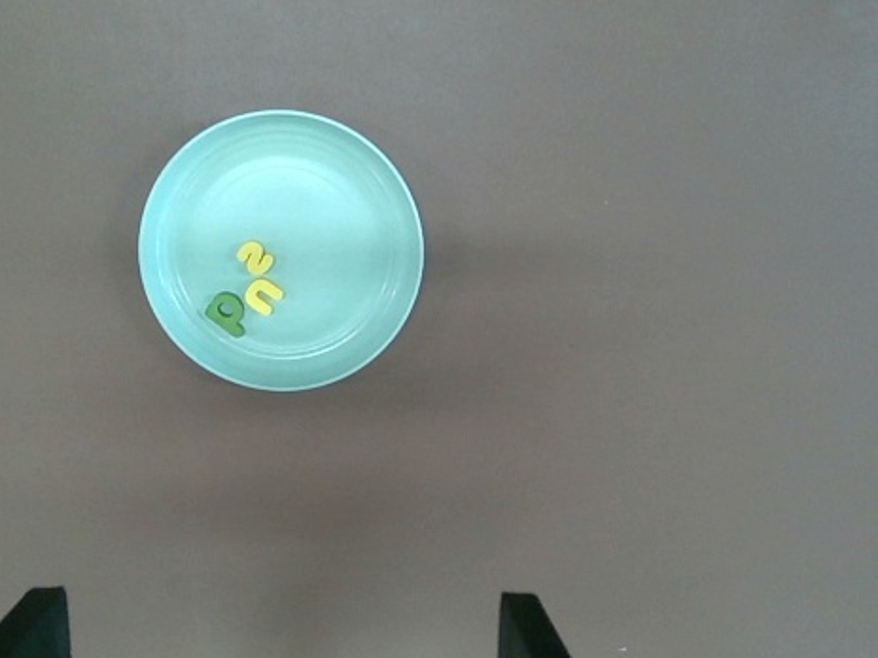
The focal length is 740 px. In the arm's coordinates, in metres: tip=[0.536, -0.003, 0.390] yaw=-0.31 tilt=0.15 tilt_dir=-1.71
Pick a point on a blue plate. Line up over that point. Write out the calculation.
Blue plate: at (282, 233)
Where the gripper would land: (305, 287)
Error right in the picture ≈ -0.016 m
Error up in the picture ≈ 0.040 m
Picture right, in the arm's axes = (cos(yaw), sin(yaw)) = (cos(-0.31), sin(-0.31)) = (0.952, -0.305)
Picture up, in the arm's axes = (-sin(yaw), cos(yaw)) = (0.305, 0.952)
Move = error right · picture right + error up · picture up = -0.016 · (0.952, -0.305) + 0.040 · (0.305, 0.952) = (-0.003, 0.043) m
Goal = tip + move = (0.536, -0.003) + (-0.003, 0.043) = (0.533, 0.040) m
Distance to move = √((-0.003)² + 0.043²) = 0.043 m
Lined up before the move (within 0.02 m)? 0.043 ≥ 0.02, so no
